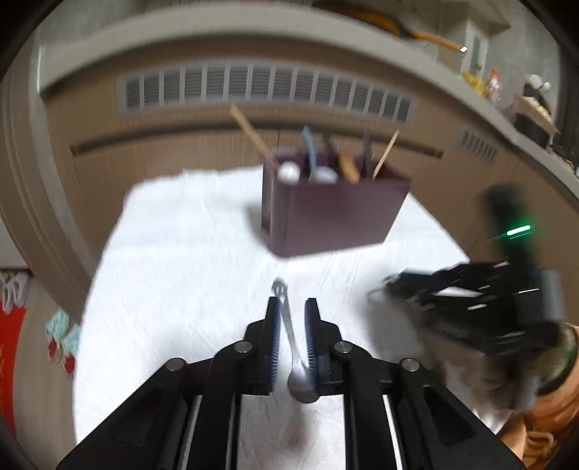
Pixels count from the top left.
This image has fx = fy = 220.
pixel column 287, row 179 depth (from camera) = 0.201 m
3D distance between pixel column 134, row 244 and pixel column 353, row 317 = 0.293 m
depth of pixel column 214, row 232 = 0.289 m
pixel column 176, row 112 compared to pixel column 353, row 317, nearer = Pixel column 353, row 317
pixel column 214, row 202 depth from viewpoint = 0.339 m
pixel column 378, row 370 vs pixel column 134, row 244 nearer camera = Pixel column 378, row 370
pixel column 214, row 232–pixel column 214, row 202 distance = 0.075 m
